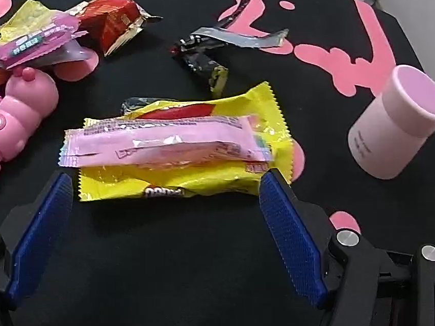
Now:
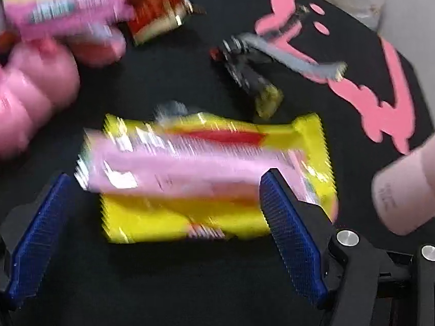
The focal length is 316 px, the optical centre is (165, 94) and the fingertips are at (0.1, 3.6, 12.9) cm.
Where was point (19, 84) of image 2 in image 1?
[10, 104]
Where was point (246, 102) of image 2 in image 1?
[204, 84]
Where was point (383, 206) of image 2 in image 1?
[359, 153]
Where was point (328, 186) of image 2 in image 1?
[285, 140]
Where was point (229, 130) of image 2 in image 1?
[179, 107]
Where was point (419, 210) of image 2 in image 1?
[396, 149]
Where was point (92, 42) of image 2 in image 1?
[67, 62]
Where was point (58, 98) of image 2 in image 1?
[42, 109]
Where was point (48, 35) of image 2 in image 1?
[25, 62]
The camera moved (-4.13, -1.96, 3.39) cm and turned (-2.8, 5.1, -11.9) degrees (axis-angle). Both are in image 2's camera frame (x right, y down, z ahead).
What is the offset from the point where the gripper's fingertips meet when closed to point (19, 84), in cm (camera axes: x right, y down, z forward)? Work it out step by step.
In image 1: (10, 104)
Lens distortion: too large to triangulate
Estimated depth ~ 13.6 cm
Right of the camera ~ -6.8 cm
Down from the camera ~ -0.5 cm
Offset = (right, down, depth) - fingertips = (-6.8, -0.5, 13.6) - (0.1, 3.6, 12.9) = (-6.9, -4.1, 0.7) cm
Is that point where the fingertips would close? no
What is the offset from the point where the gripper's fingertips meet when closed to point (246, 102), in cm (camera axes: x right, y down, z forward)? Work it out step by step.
In image 1: (204, 84)
Lens distortion: small
Without the rotation = (204, 84) rotated by (2.8, -5.1, 11.9) degrees = (179, 74)
Shift in x = 179 - 246 = -67 px
Pixels from centre = 179 - 165 = 14 px
Depth = (focal length * move right - pixels from centre * move ahead) / shift = (316 * (-4.13) - 14 * 3.39) / (-67) = (-1305.08 - 47.46) / (-67) = -1352.54 / (-67) = 20.2 cm
Right of the camera = (x - centre x) * depth / focal length = (246 - 165) * 20.2 / 316 = 5.2 cm
Down from the camera = (y - centre y) * depth / focal length = (102 - 94) * 20.2 / 316 = 0.5 cm
Offset = (right, down, depth) - fingertips = (5.2, 0.5, 20.2) - (0.1, 3.6, 12.9) = (5.1, -3.1, 7.3) cm
Is that point where the fingertips would close? no
